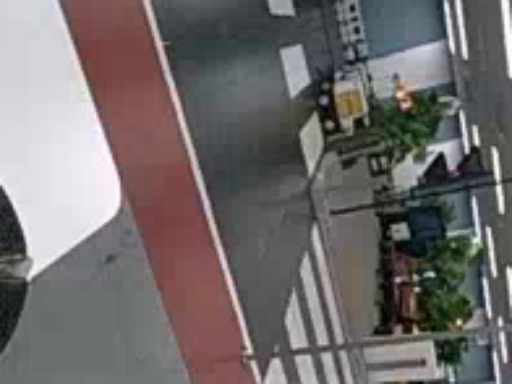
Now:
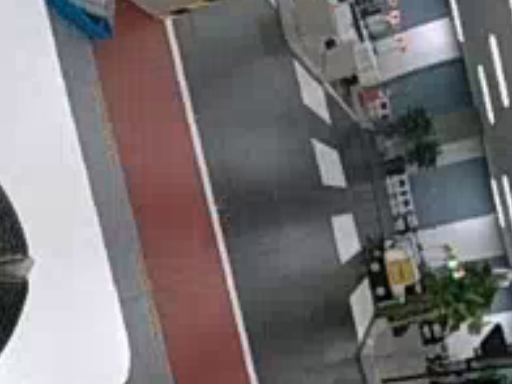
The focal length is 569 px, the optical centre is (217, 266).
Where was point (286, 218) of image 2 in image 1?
[234, 51]
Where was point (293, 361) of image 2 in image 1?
[249, 197]
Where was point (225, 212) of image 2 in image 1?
[171, 45]
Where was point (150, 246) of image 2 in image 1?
[100, 88]
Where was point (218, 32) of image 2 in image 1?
out of view
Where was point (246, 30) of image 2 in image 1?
out of view
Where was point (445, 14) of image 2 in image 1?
out of view
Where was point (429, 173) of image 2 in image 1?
out of view
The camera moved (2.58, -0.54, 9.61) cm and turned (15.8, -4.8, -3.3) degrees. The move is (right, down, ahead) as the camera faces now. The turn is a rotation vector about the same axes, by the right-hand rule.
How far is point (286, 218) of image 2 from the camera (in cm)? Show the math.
Same point in image 1: (234, 51)
Lens distortion: small
Without the rotation = (234, 51) rotated by (-15.8, 4.8, 3.3) degrees = (287, 219)
Parallax in x = 287 - 286 = 1 px, too small to triangulate
Depth by eye ≈ 461.0 cm
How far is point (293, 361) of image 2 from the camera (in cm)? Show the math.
Same point in image 1: (249, 197)
Lens distortion: small
Without the rotation = (249, 197) rotated by (-15.8, 4.8, 3.3) degrees = (297, 358)
Parallax in x = 297 - 293 = 4 px, too small to triangulate
Depth by eye ≈ 393.1 cm
